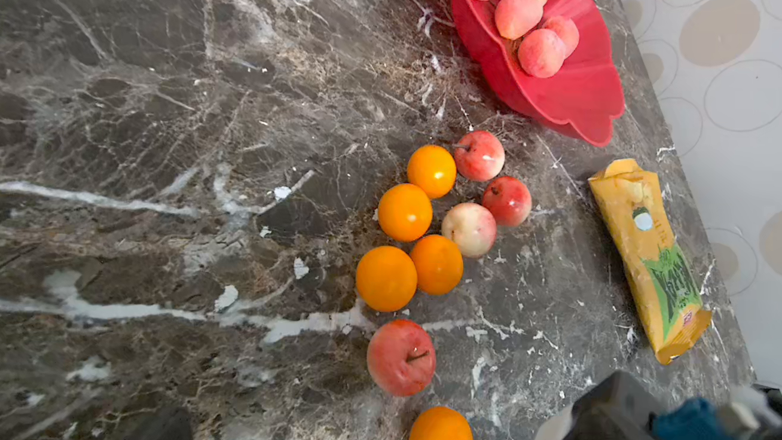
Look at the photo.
### Suppose the picture is rotated 360 degrees. Which side of the gripper would the blue plug then be on, left or right?
1: right
2: left
1

### From the point of view of a person staring straight into this camera, is the blue plug toward their left or right?
1: left
2: right
1

### If the two vertical halves of the frame changed places, would the part of the red scalloped fruit bowl located at 580,91 be found to the left of the centre line?
1: yes
2: no
1

